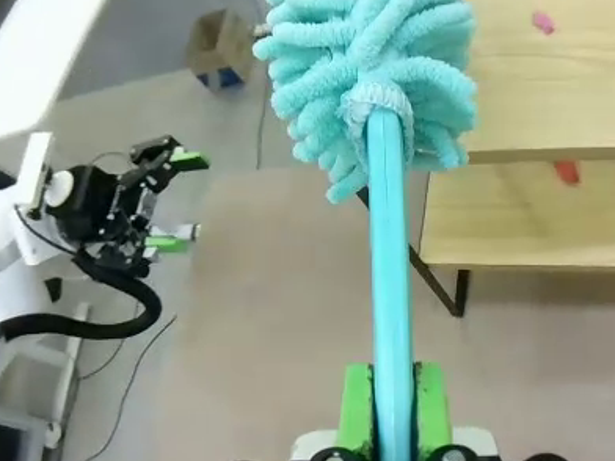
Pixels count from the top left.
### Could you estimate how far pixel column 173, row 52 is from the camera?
Depth: 262.3 centimetres.

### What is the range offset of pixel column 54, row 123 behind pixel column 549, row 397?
That's about 237.4 centimetres.

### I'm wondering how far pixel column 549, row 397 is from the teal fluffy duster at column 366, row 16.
That's roughly 50.7 centimetres.

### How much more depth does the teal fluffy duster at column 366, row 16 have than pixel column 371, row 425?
Depth difference is 3.0 centimetres.

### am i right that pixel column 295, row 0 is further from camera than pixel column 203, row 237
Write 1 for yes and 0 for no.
0

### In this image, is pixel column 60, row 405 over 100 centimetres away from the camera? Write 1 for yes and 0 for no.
1

